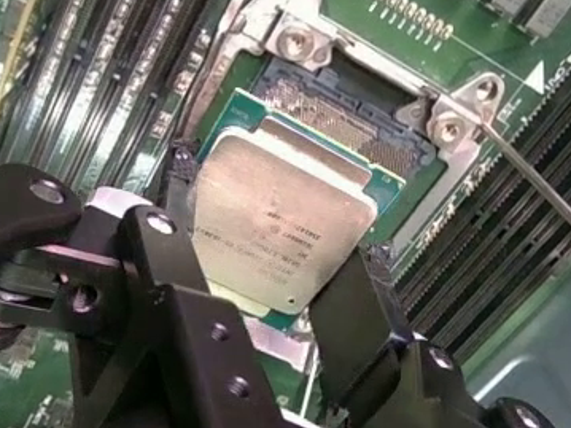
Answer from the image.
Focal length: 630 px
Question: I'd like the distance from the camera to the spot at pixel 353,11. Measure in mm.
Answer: about 157 mm

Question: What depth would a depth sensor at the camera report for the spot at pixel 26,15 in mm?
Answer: about 119 mm

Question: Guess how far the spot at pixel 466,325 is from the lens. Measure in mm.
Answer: about 206 mm

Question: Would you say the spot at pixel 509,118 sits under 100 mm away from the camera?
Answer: no

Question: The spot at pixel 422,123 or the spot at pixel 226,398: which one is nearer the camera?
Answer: the spot at pixel 226,398

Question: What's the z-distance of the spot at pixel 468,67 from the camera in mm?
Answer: about 167 mm

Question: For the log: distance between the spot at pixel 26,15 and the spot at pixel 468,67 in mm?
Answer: about 107 mm

